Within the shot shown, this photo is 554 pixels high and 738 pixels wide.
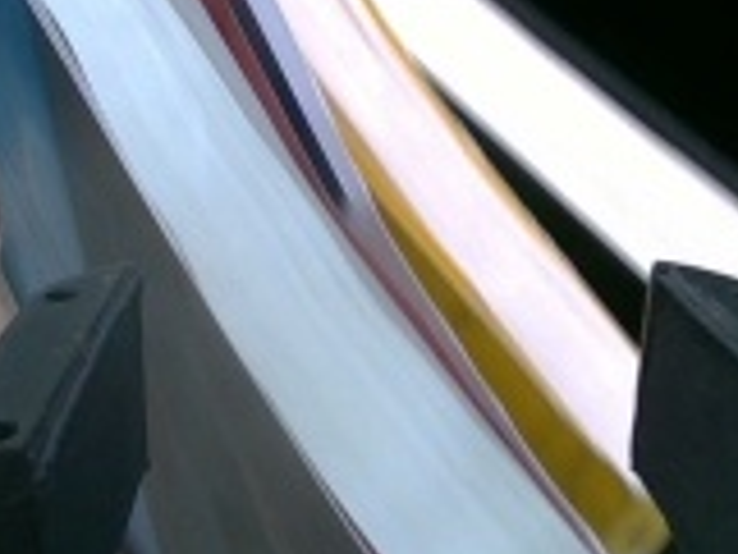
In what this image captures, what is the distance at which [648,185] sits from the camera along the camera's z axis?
0.199 meters

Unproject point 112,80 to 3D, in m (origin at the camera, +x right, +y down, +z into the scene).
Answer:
(-0.036, -0.027, 0.136)

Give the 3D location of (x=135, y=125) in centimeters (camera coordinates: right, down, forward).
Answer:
(-3.1, -2.0, 13.0)

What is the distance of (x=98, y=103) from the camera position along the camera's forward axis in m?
0.132

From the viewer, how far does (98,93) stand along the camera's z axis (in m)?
0.133

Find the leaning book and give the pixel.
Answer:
[291,391]

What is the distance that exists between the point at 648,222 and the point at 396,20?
77 millimetres

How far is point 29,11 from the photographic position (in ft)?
0.486

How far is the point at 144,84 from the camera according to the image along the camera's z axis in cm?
13.6

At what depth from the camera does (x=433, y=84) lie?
0.688 feet

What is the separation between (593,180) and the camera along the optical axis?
198 mm

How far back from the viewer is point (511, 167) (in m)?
0.197
